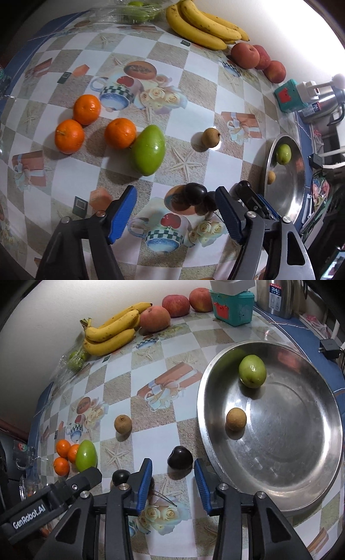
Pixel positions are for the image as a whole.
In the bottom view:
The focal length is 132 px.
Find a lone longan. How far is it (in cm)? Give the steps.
Pixel: (123, 424)
Edge pixels: (122, 414), (122, 435)
Size in the image = 435 - 414 = 21 px
Physical size ~ 2.8 cm
Depth = focal length * physical size / size in the image = 132 * 2.8 / 21 = 17.6 cm
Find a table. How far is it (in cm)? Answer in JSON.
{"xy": [155, 443], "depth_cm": 16.7}
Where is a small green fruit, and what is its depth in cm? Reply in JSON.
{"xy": [252, 370], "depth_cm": 12.6}
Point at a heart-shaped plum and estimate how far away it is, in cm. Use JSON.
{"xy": [180, 458], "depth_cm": 13.2}
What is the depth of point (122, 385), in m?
0.22
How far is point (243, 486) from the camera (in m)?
0.10
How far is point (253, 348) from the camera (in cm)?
13.9
